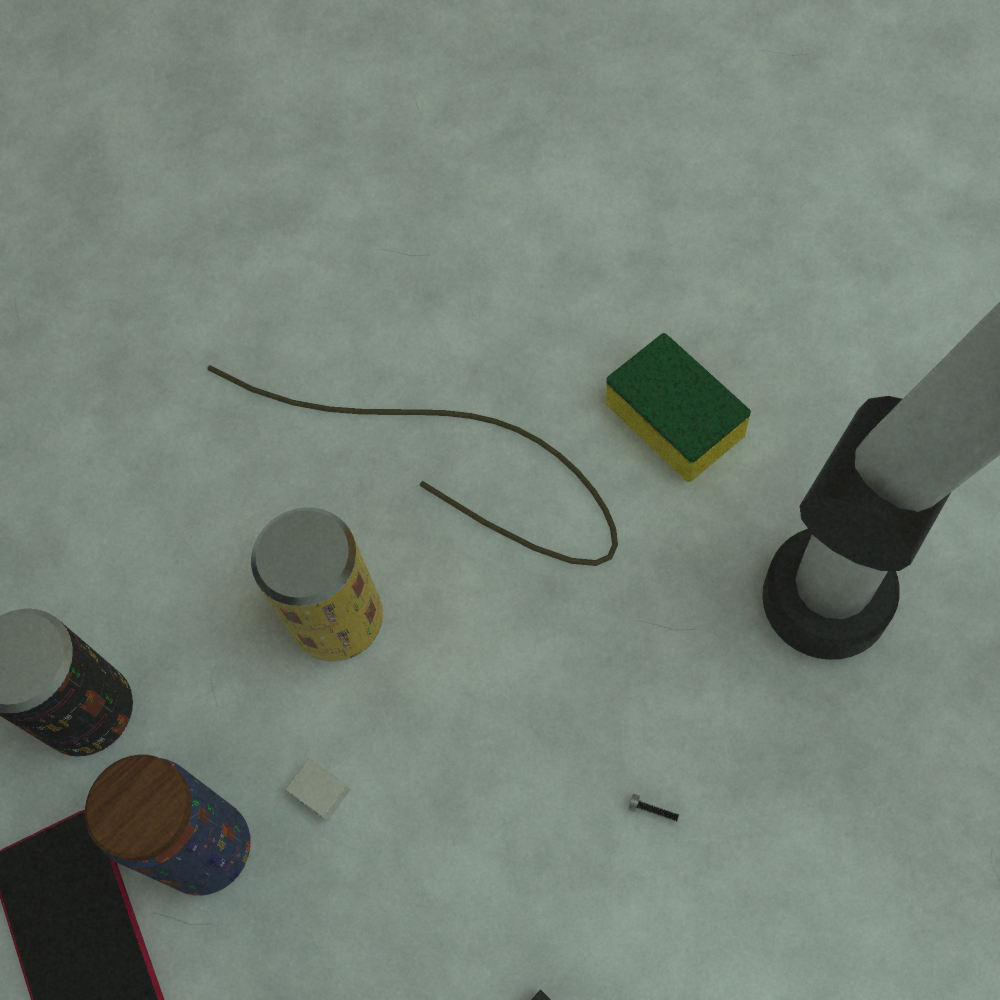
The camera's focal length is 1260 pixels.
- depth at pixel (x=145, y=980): 79.2 centimeters
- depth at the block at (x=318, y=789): 82.8 centimeters
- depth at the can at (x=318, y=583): 77.3 centimeters
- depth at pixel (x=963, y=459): 59.5 centimeters
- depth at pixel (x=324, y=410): 96.0 centimeters
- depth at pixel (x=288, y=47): 111.9 centimeters
